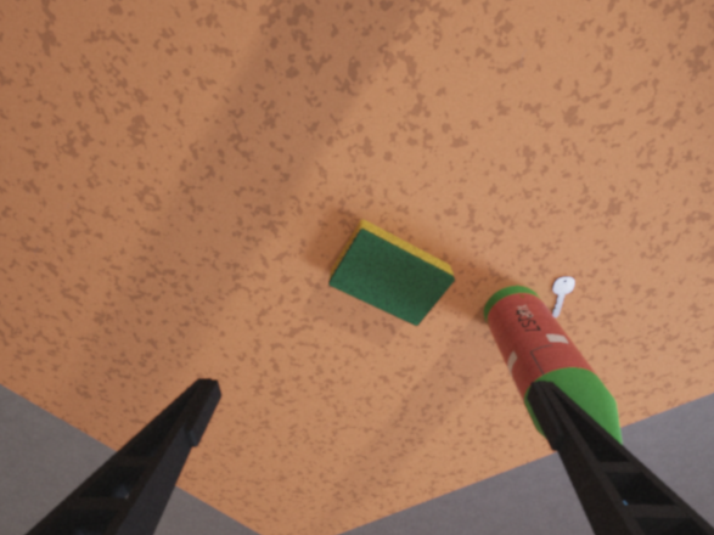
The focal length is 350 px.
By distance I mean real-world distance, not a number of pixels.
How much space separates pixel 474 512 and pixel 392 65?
2378 mm

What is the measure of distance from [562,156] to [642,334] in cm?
25.1

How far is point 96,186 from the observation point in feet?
1.103

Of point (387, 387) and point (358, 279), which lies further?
point (387, 387)

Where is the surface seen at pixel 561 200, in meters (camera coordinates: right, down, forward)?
(0.193, -0.064, 0.327)

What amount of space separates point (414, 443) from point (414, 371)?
0.467 ft

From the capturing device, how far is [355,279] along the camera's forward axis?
344mm

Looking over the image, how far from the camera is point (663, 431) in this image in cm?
160.2

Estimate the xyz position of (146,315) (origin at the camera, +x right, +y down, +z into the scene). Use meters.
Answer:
(-0.238, 0.054, 0.410)

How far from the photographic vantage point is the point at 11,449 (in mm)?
1792

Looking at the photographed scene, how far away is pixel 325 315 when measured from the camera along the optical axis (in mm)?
402

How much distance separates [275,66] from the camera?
0.924 feet

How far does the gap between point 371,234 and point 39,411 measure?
2072mm

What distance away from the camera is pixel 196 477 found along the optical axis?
1.856 ft

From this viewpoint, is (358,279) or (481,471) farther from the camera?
(481,471)

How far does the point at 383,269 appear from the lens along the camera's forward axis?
33.8 cm
